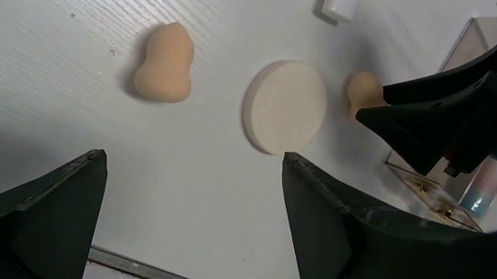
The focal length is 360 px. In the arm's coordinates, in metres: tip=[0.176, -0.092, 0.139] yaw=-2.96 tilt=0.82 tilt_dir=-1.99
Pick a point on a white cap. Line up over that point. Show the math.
White cap: at (340, 2)
Going straight down, the gripper lands at: (107, 105)
Gap right in the picture: about 0.202 m
Gap up in the picture: about 0.078 m
Picture right, in the arm's axes = (cos(yaw), sin(yaw)) = (cos(-2.96), sin(-2.96)) = (-0.984, -0.181)
Picture up, in the arm's axes = (-sin(yaw), cos(yaw)) = (0.181, -0.984)
Move = gap right * picture right + gap up * picture up = 0.202 * (-0.984, -0.181) + 0.078 * (0.181, -0.984) = (-0.185, -0.113) m
Goal = tip + move = (0.176, -0.092) + (-0.185, -0.113) = (-0.009, -0.205) m
Length of the move = sqrt((-0.185)^2 + (-0.113)^2) = 0.217 m
Lined up already (within 0.02 m)? 0.217 >= 0.02, so no
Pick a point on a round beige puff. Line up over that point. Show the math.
Round beige puff: at (286, 99)
Going straight down, the gripper lands at: (107, 105)
Gap right in the picture: about 0.154 m
Gap up in the picture: about -0.007 m
Picture right, in the arm's axes = (cos(yaw), sin(yaw)) = (cos(-2.96), sin(-2.96)) = (-0.984, -0.181)
Picture up, in the arm's axes = (-sin(yaw), cos(yaw)) = (0.181, -0.984)
Move = gap right * picture right + gap up * picture up = 0.154 * (-0.984, -0.181) + (-0.007) * (0.181, -0.984) = (-0.153, -0.021) m
Goal = tip + move = (0.176, -0.092) + (-0.153, -0.021) = (0.023, -0.113) m
Length of the move = sqrt((-0.153)^2 + (-0.021)^2) = 0.154 m
Lined up already (within 0.02 m)? 0.154 >= 0.02, so no
